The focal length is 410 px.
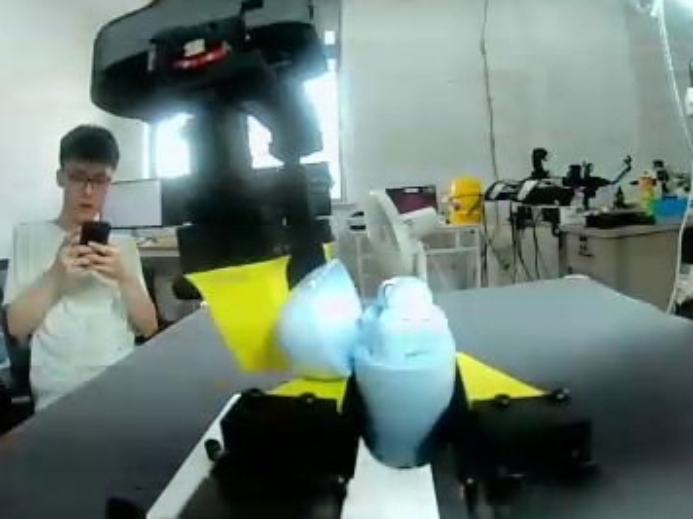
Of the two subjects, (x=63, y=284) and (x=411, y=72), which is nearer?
(x=63, y=284)

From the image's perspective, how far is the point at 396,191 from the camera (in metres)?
2.504

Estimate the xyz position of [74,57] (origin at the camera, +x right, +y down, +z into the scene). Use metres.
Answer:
(-2.054, -1.346, 2.235)

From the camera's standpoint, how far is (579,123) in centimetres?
246.5

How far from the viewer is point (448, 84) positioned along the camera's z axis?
2.566m

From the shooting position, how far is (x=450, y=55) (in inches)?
99.55

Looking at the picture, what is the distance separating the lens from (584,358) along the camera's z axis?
0.342 m

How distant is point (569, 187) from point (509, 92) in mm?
1277

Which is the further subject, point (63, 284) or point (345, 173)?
point (345, 173)

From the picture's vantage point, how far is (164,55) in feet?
0.470

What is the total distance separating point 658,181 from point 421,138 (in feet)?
5.269

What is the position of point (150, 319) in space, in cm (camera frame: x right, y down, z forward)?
(-59.8, 19.8, 114.4)

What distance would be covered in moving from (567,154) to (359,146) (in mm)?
1484

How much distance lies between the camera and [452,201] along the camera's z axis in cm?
225.2

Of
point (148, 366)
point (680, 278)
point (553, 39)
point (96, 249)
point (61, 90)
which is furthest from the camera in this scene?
point (553, 39)

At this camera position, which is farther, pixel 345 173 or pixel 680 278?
pixel 345 173

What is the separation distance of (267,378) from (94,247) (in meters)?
0.712

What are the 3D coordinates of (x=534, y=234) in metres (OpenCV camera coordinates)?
(1.051, -0.125, 2.132)

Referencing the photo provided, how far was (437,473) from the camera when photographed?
22.2 centimetres

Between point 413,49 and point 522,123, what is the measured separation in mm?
933

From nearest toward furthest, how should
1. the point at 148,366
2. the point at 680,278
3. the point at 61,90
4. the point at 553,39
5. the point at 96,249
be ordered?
the point at 148,366
the point at 96,249
the point at 680,278
the point at 61,90
the point at 553,39

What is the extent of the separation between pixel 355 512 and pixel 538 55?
120.54 inches

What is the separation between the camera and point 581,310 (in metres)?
0.487
